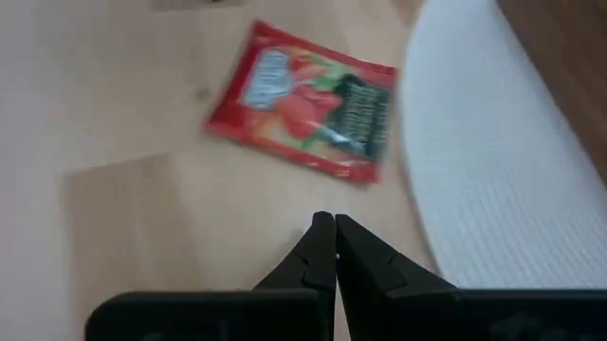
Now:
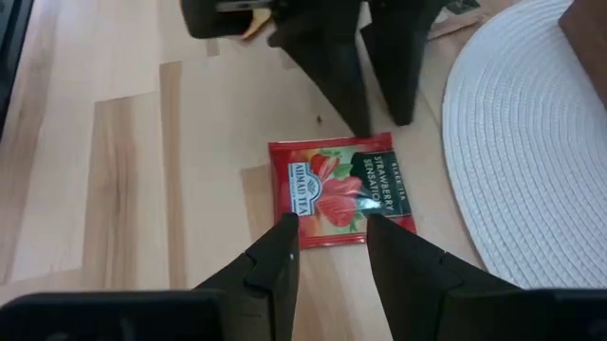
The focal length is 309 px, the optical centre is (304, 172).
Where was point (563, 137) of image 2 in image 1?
[510, 131]
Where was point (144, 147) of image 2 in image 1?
out of view
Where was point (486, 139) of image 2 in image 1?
[426, 132]
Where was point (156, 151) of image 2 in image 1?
out of view
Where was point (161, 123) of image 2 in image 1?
out of view
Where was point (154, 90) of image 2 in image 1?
out of view
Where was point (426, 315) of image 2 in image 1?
on the gripper
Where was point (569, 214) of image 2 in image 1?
[517, 232]
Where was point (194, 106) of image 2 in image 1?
out of view
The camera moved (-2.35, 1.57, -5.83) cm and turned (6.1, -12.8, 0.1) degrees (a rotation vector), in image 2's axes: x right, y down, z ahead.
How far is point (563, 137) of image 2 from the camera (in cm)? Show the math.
In image 1: (510, 131)
Lens distortion: small
Without the rotation = (510, 131) rotated by (-6.1, 12.8, -0.1) degrees = (626, 159)
Shift in x = 626 - 563 = 63 px
Pixels from centre = 626 - 304 = 322 px
Depth = (focal length · move right - pixels from centre · move ahead) / shift = (309 · (-2.35) - 322 · (-5.83)) / 63 = (-726.15 - (-1877.26)) / 63 = 1151.11 / 63 = 18.3 cm
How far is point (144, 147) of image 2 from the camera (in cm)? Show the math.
In image 1: out of view, so can't triangulate
Estimated depth ≈ 18.6 cm
